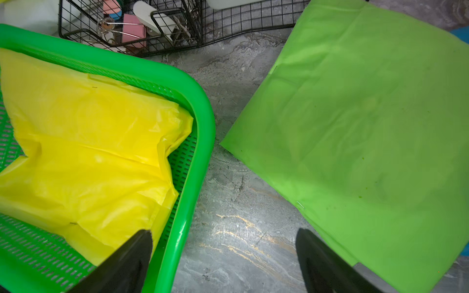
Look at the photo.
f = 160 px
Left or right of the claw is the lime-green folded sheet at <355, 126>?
Easy: right.
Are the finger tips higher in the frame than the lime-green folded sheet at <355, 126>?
No.
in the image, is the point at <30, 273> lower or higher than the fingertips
In the image, the point at <30, 273> appears lower than the fingertips.
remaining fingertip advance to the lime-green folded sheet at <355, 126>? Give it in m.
0.100 metres from the fingertips.
